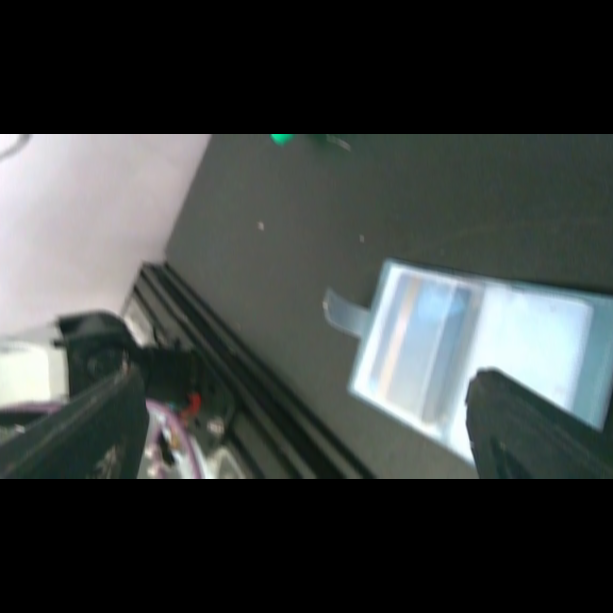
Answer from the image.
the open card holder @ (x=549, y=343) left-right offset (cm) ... right by 12
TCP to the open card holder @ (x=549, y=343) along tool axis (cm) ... 10
